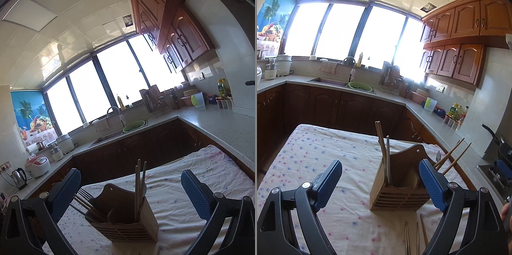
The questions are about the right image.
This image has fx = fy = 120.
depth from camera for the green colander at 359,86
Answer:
4.5 ft
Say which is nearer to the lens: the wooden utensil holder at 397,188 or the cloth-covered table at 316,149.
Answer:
the wooden utensil holder
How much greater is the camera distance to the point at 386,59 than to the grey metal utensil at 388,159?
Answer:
5.0 ft
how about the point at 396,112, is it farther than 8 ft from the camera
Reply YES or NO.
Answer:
NO
